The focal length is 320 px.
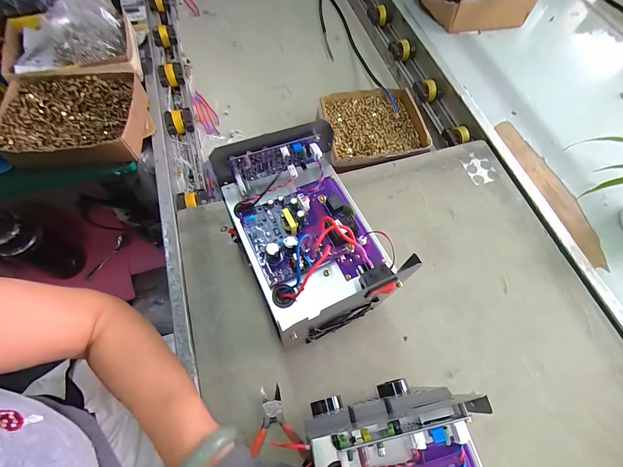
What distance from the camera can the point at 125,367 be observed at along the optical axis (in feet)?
1.008

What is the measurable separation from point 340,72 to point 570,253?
79.2cm

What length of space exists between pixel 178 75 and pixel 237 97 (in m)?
0.238

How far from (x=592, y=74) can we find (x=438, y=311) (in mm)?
1186

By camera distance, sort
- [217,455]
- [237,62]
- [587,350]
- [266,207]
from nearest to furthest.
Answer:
1. [217,455]
2. [266,207]
3. [587,350]
4. [237,62]

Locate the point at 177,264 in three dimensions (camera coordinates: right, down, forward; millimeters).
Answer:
(-209, 49, 494)

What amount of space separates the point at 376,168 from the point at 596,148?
1.233 ft

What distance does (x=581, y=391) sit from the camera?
43.4 centimetres

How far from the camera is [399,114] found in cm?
71.0

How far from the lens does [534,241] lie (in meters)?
0.532

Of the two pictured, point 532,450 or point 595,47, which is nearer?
point 532,450

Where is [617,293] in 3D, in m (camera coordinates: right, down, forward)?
(0.473, 0.093, 0.490)

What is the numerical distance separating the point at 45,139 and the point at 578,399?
906 millimetres

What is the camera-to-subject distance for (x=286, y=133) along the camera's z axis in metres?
0.370

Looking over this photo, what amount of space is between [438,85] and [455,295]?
0.490m

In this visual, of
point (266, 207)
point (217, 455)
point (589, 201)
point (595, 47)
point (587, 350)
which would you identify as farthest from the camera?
point (595, 47)

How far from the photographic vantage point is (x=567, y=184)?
1.900 ft

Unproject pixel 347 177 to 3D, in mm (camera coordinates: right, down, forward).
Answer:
(66, -102, 584)

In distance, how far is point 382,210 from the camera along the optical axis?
55.4cm

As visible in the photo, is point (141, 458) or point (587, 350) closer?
point (141, 458)

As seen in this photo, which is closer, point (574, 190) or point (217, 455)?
point (217, 455)

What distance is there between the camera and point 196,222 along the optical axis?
21.05 inches

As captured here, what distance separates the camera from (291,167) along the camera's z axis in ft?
1.312
